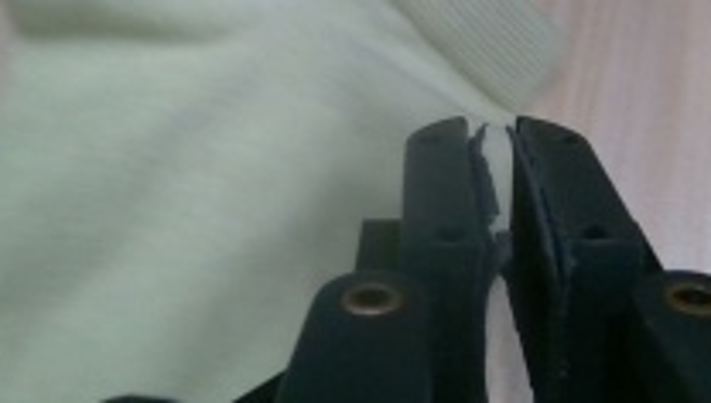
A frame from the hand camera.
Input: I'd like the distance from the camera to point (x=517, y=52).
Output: Roughly 13.9 cm
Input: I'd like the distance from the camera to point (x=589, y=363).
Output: Roughly 7.4 cm
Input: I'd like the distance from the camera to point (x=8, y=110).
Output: Roughly 11.9 cm
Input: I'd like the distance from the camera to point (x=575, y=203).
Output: Roughly 7.8 cm
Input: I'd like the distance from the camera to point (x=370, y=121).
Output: Roughly 12.6 cm
